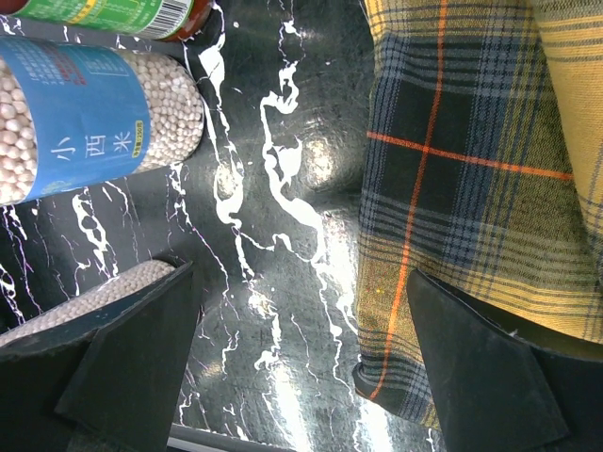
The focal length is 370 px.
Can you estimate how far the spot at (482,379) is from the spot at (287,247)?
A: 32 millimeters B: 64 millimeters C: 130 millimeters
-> C: 130 millimeters
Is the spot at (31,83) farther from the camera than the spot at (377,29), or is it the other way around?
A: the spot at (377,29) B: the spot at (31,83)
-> A: the spot at (377,29)
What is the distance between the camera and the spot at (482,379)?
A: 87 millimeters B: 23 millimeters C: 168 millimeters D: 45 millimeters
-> A: 87 millimeters
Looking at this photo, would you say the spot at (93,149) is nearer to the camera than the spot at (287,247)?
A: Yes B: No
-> A: Yes
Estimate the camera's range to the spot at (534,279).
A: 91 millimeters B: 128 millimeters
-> B: 128 millimeters
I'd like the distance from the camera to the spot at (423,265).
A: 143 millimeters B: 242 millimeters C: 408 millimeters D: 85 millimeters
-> A: 143 millimeters
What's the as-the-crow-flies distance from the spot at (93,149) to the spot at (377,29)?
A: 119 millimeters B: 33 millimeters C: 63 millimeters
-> A: 119 millimeters
